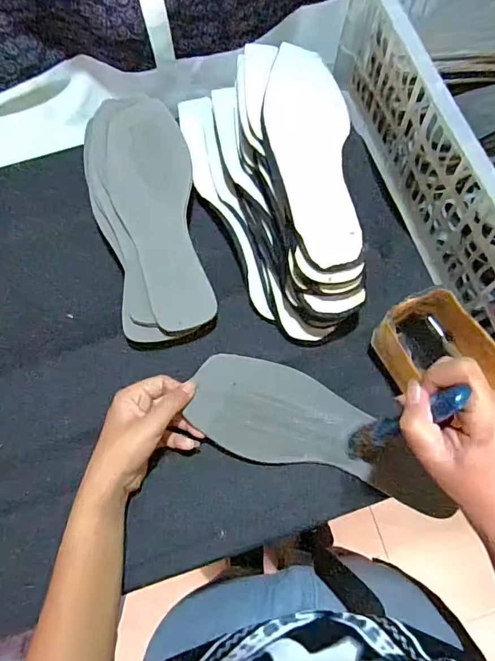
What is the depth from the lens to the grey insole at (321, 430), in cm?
39.3
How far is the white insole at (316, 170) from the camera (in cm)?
43.4
